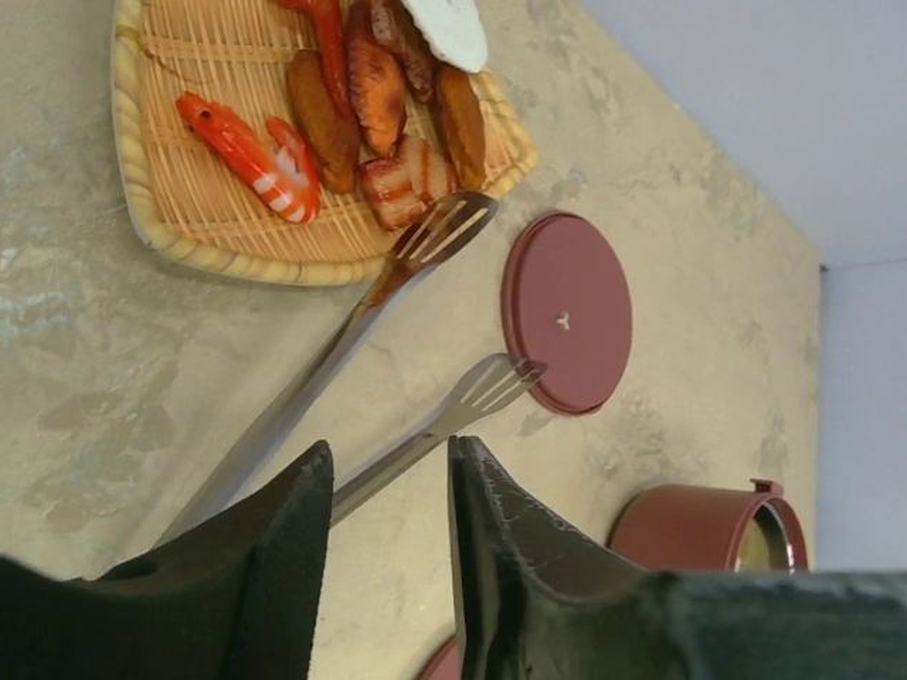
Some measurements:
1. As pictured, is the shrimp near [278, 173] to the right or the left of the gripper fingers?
left
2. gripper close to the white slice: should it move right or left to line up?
right
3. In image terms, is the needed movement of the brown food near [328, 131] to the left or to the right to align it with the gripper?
right
